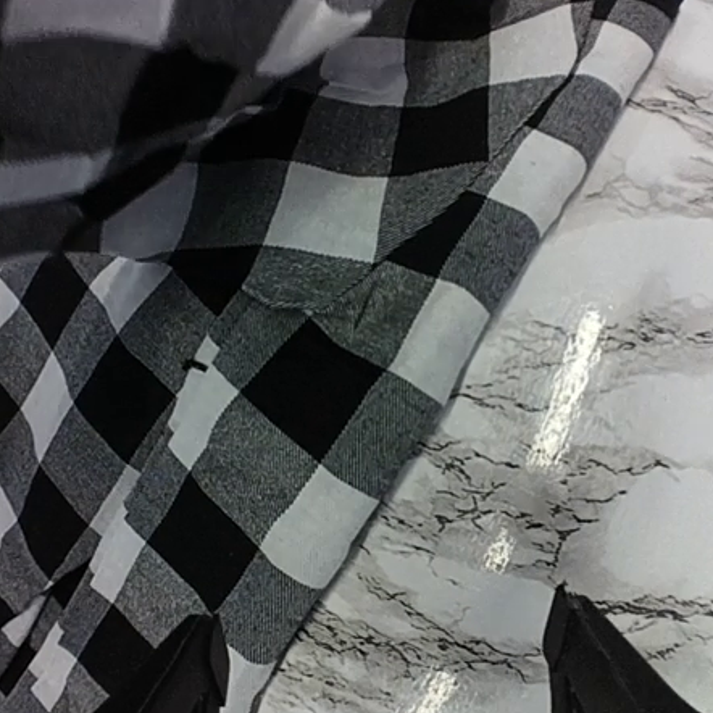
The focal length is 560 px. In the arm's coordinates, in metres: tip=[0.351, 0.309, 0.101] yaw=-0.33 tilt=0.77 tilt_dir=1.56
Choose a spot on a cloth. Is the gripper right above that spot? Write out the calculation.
Cloth: at (178, 407)
Where the gripper would land: (449, 581)
Offset right in the image ~ -0.092 m
Offset up in the image ~ 0.062 m
Image right, in the arm's axes = (cos(yaw), sin(yaw)) = (cos(-0.33), sin(-0.33)) = (0.946, -0.324)
Image up, in the arm's axes = (-sin(yaw), cos(yaw)) = (0.324, 0.946)
Move = offset right * image right + offset up * image up = -0.092 * (0.946, -0.324) + 0.062 * (0.324, 0.946) = (-0.067, 0.088) m
Goal = tip + move = (0.351, 0.309) + (-0.067, 0.088) = (0.284, 0.397) m
Distance to move = sqrt((-0.067)**2 + 0.088**2) = 0.111 m
Lined up (within 0.02 m)? 0.111 >= 0.02, so no
